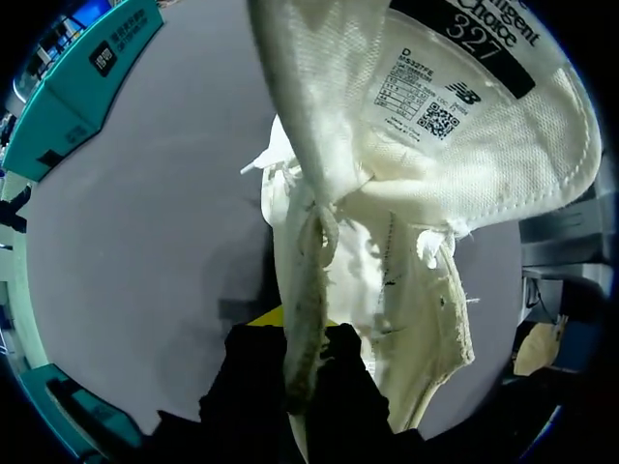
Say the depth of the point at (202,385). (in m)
The camera is 0.133 metres from the point at (202,385).

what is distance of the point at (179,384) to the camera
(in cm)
Its depth is about 13.0 centimetres.

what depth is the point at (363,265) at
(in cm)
That's 15.7 centimetres.

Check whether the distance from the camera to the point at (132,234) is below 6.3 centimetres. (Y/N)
N.

